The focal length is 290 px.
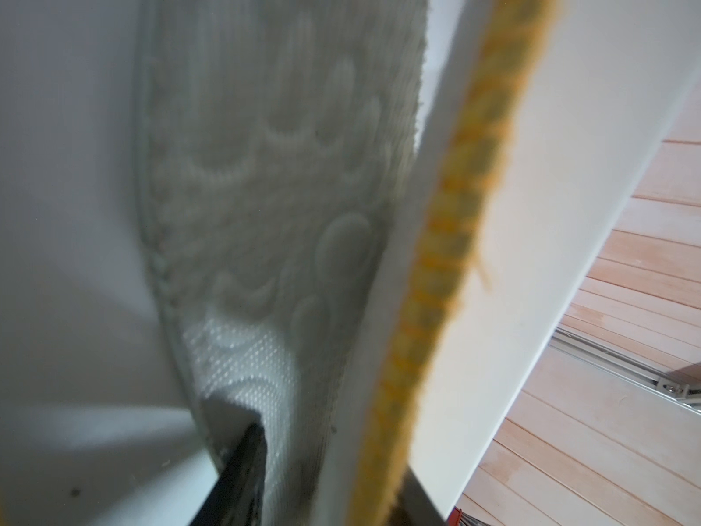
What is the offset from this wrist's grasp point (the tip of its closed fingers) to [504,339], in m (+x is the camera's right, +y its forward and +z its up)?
(0.068, 0.023, 0.025)

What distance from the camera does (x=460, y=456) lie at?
14.8cm

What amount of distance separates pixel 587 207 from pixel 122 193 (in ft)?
0.369

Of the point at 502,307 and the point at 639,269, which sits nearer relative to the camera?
the point at 502,307

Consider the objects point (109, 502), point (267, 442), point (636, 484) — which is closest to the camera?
point (109, 502)

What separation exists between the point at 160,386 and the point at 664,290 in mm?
600

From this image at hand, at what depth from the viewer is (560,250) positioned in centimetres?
9.7

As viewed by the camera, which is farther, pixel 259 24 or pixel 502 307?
pixel 502 307

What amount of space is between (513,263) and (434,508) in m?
0.073

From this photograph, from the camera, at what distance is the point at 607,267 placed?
0.459 metres

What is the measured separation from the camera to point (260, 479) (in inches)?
3.11

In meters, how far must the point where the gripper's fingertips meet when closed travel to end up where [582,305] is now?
0.649

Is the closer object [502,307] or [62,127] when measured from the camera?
[62,127]

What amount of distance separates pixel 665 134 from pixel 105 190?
11.9cm

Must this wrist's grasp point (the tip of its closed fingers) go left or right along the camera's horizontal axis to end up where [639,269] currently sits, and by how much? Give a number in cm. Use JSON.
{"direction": "right", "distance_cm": 38.4}

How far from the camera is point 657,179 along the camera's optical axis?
314 millimetres

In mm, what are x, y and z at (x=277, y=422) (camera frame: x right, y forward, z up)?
(-25, 95, -50)

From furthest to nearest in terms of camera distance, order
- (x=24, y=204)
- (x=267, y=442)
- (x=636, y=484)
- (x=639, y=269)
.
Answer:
(x=636, y=484)
(x=639, y=269)
(x=267, y=442)
(x=24, y=204)

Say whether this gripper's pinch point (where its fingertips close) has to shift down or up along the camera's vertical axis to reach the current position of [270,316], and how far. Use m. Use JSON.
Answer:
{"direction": "up", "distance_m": 0.039}

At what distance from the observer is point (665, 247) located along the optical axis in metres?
0.382

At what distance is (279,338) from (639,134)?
0.335ft

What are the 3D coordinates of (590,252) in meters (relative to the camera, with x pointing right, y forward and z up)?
(0.069, 0.095, 0.003)

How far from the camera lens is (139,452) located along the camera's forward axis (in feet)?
0.206

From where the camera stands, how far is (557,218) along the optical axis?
95 mm

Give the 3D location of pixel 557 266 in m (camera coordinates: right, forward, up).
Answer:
(0.063, 0.099, -0.001)

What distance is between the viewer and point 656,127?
7.9 cm

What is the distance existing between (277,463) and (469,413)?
86 millimetres
